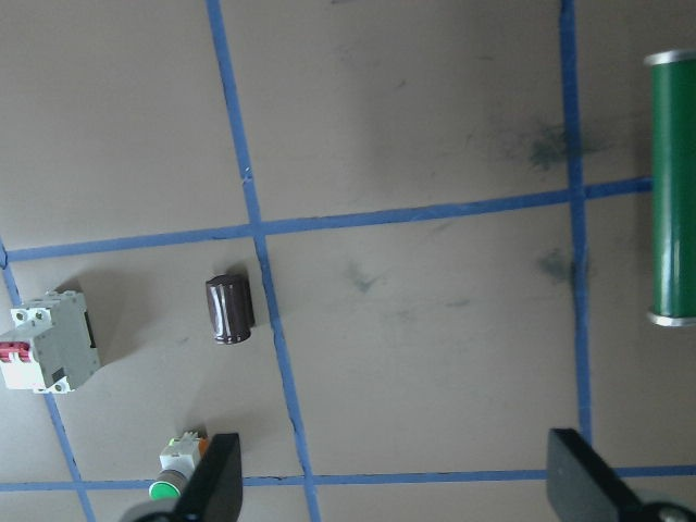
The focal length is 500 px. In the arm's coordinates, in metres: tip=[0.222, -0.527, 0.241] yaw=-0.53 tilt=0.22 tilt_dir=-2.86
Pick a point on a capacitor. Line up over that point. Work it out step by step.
Capacitor: pixel (228, 290)
Where the gripper would land: (413, 256)
Offset right in the picture ~ -0.142 m
Offset up in the picture ~ -0.026 m
Picture right, in the arm's axes = (cos(yaw), sin(yaw)) = (cos(-0.53), sin(-0.53)) = (0.863, -0.506)
Picture up, in the arm's axes = (-sin(yaw), cos(yaw)) = (0.506, 0.863)
Move = offset right * picture right + offset up * picture up = -0.142 * (0.863, -0.506) + (-0.026) * (0.506, 0.863) = (-0.136, 0.049) m
New position = tip + move = (0.222, -0.527) + (-0.136, 0.049) = (0.086, -0.478) m
Length of the move = sqrt((-0.136)**2 + 0.049**2) = 0.145 m
Already lined up (within 0.02 m)? 0.145 >= 0.02, so no
